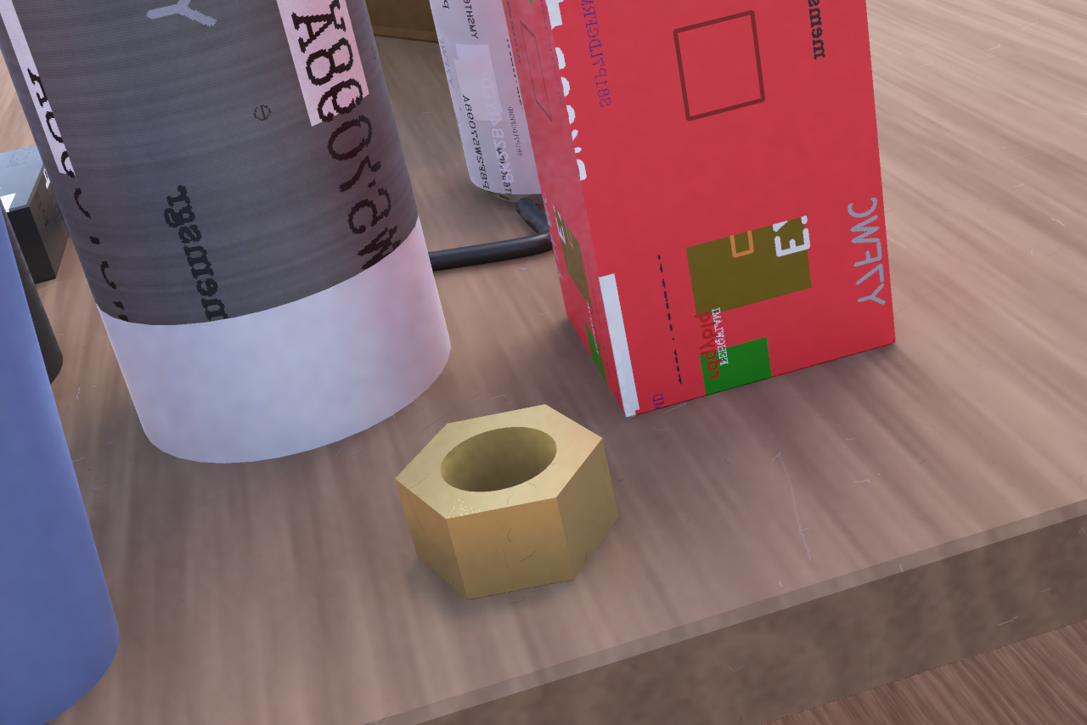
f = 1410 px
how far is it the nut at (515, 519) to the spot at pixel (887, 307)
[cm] Approximately 11.7cm
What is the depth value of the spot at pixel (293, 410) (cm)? Approximately 35.2cm
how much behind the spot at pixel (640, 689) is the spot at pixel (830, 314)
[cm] Approximately 7.0cm
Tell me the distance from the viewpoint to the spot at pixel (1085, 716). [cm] Approximately 121.1cm
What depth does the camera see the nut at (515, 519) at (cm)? Approximately 28.0cm
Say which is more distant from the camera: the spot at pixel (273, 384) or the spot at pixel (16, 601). The spot at pixel (273, 384)
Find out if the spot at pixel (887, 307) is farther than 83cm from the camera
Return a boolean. False
